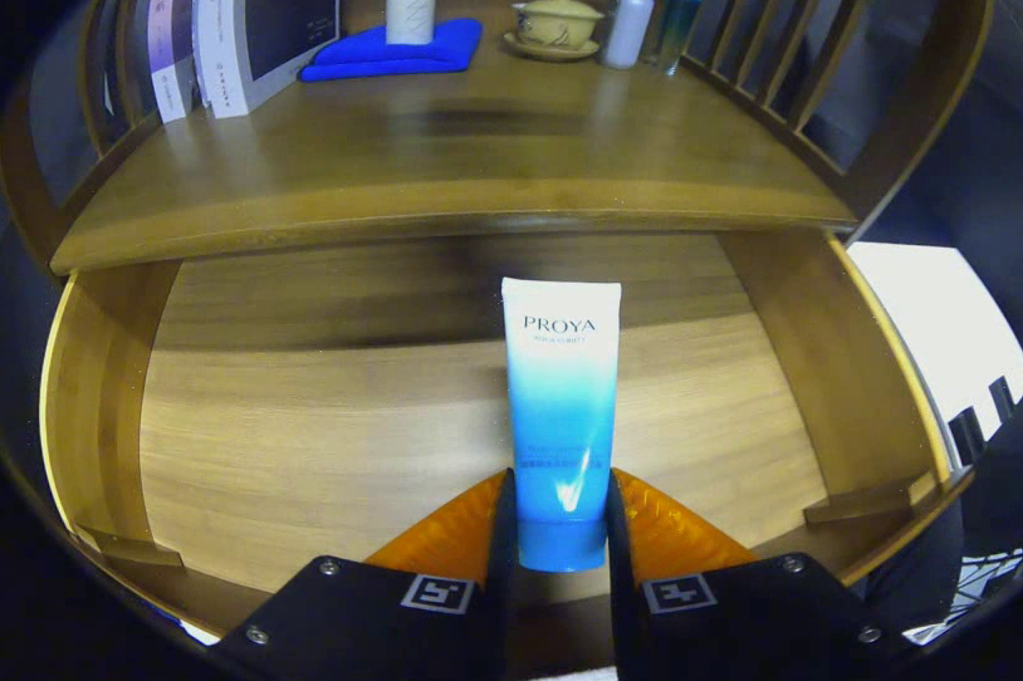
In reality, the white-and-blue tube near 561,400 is 3.1 cm wide.
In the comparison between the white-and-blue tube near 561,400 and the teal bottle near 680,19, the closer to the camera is the white-and-blue tube.
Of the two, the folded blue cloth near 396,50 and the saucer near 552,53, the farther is the saucer.
